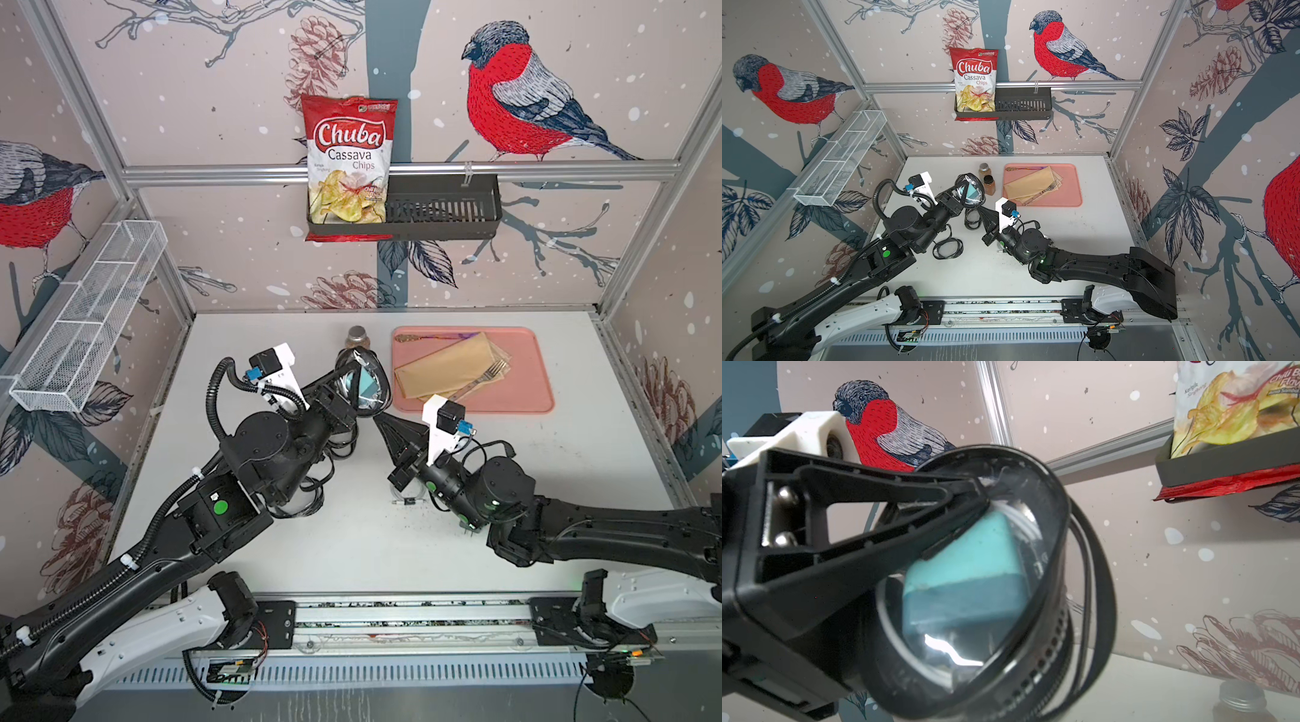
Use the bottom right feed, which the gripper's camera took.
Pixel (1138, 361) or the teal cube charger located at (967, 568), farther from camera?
pixel (1138, 361)

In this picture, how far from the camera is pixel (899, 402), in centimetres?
67.3

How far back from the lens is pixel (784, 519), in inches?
3.8

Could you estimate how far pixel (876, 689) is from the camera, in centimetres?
9.6

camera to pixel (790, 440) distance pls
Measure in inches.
6.1

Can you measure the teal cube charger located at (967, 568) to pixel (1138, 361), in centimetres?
61.9

